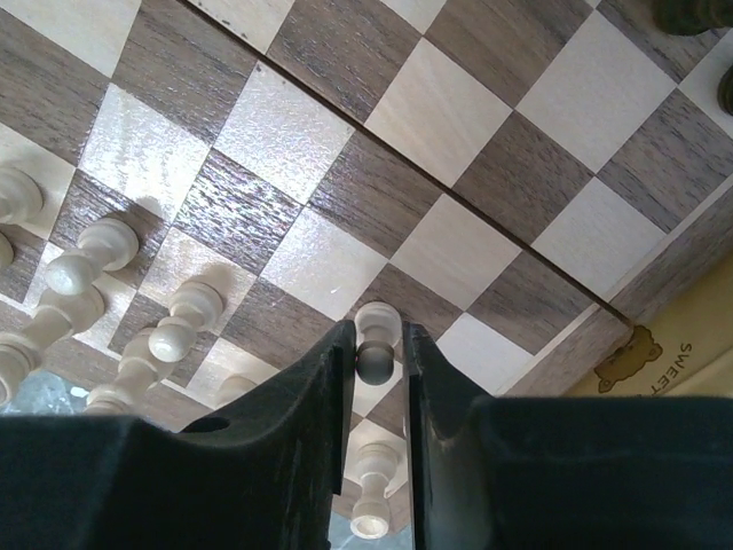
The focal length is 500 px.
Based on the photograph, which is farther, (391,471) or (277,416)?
(391,471)

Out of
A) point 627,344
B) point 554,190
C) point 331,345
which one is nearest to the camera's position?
point 331,345

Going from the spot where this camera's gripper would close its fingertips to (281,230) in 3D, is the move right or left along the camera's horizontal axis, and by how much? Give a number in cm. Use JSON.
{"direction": "left", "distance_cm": 3.0}

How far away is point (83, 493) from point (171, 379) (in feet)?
0.554

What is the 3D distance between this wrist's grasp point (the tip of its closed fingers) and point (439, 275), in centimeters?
2.7

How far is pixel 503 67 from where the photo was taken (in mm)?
127

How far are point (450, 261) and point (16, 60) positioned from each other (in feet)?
0.434

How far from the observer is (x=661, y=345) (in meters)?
0.158

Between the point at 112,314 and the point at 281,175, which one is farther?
the point at 112,314

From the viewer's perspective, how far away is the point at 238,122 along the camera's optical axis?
14.0 centimetres

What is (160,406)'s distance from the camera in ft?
0.644

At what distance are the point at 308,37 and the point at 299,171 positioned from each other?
0.036 meters

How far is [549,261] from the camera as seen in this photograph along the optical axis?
0.496ft

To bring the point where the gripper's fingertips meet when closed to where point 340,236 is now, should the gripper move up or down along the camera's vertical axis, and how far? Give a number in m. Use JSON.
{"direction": "up", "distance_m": 0.030}

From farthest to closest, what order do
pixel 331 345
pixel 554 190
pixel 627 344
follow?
1. pixel 627 344
2. pixel 554 190
3. pixel 331 345

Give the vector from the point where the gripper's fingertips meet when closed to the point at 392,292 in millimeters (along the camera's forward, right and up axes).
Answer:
(12, 5, 12)

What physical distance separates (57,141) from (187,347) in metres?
0.070

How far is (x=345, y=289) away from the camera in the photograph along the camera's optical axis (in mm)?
163

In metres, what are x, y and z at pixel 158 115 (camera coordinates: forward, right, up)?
(0.141, -0.058, 0.044)

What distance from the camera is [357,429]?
19.2 cm

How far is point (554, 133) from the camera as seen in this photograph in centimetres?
13.3

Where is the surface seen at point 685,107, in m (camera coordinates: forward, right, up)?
(0.127, 0.085, 0.045)

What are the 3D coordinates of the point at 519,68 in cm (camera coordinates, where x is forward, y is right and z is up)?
(12.6, 4.0, 5.4)

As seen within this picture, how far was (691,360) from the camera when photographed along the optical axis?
146 mm

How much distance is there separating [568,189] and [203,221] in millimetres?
110

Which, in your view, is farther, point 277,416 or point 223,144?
point 223,144

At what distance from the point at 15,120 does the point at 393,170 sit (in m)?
0.108
